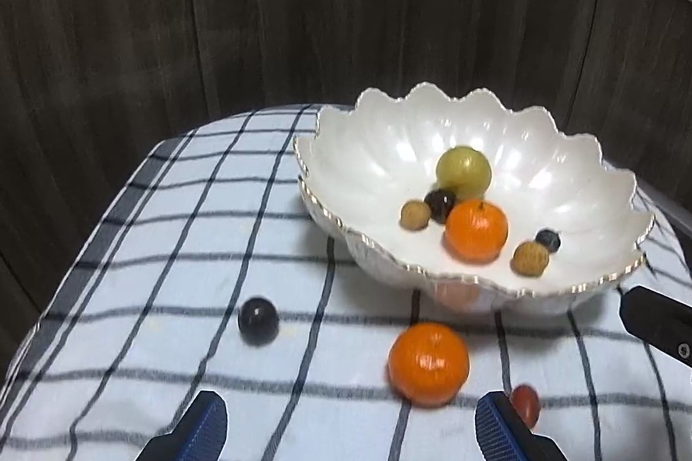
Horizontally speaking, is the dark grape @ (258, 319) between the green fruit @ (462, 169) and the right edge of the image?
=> no
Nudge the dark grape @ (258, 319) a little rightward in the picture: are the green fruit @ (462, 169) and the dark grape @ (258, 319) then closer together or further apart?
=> closer together
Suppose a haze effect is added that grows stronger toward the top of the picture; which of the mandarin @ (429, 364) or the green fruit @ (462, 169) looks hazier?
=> the green fruit
